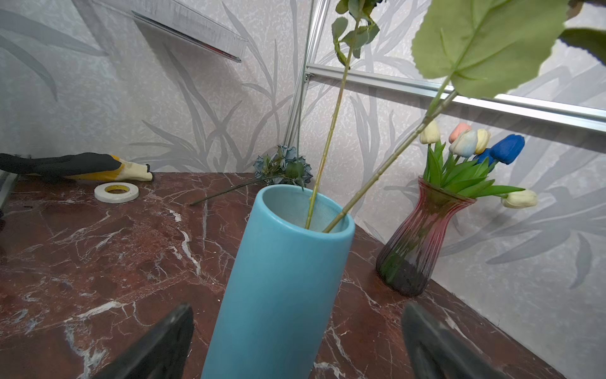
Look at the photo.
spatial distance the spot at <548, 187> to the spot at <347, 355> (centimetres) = 48.5
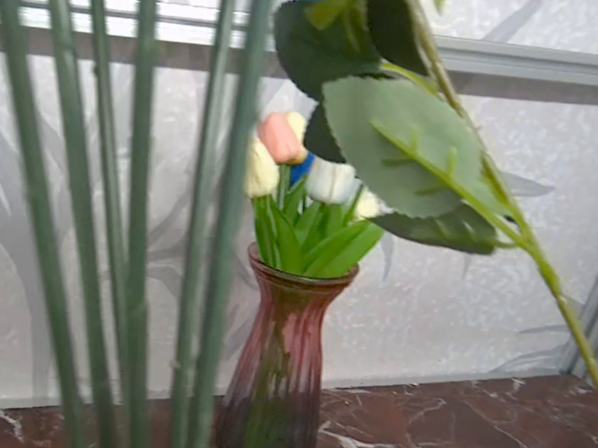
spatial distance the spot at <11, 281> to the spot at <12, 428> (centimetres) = 15.2
